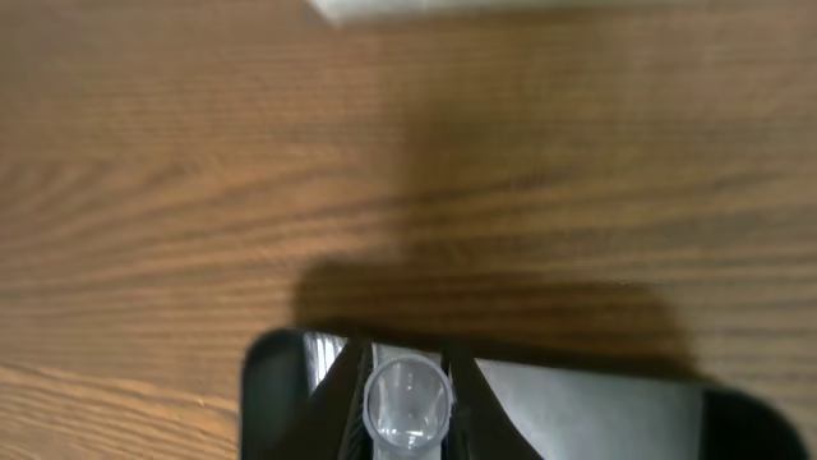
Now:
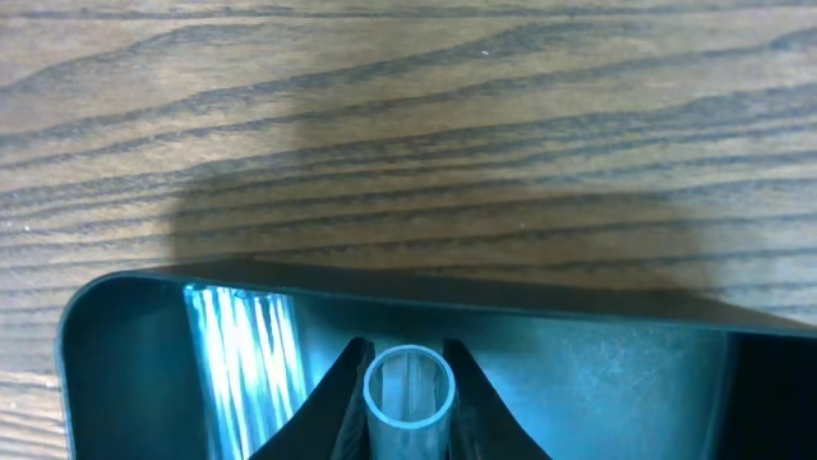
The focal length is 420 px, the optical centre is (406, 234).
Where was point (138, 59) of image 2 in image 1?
[284, 184]
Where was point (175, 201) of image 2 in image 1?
[299, 275]
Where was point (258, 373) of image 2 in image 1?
hidden
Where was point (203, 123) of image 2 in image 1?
[321, 224]
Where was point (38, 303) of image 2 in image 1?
[201, 343]
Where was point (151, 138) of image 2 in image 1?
[287, 235]
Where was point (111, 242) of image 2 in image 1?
[255, 303]
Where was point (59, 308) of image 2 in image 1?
[214, 347]
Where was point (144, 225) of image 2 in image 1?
[278, 292]
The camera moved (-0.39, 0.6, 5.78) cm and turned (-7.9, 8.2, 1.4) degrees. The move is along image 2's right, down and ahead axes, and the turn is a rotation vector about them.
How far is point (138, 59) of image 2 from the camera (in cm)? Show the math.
Match in image 1: (284, 184)
Lens distortion: small
Corrected for the turn = (284, 184) rotated by (7.9, -8.2, -1.4) degrees = (209, 123)
Parallax in x = 209 − 138 = 71 px
Pixels from centre = 209 − 406 = -197 px
Depth = (focal length × move right − pixels from centre × move ahead) / parallax = (420 × (-0.39) − (-197) × 5.78) / 71 = (-163.8 − (-1138.66)) / 71 = 974.86 / 71 = 13.7 cm
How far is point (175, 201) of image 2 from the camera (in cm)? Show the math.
Match in image 1: (299, 275)
Lens distortion: small
Corrected for the turn = (299, 275) rotated by (7.9, -8.2, -1.4) degrees = (233, 221)
Parallax in x = 233 − 175 = 58 px
Pixels from centre = 233 − 406 = -173 px
Depth = (focal length × move right − pixels from centre × move ahead) / parallax = (420 × (-0.39) − (-173) × 5.78) / 58 = (-163.8 − (-999.94)) / 58 = 836.14 / 58 = 14.4 cm
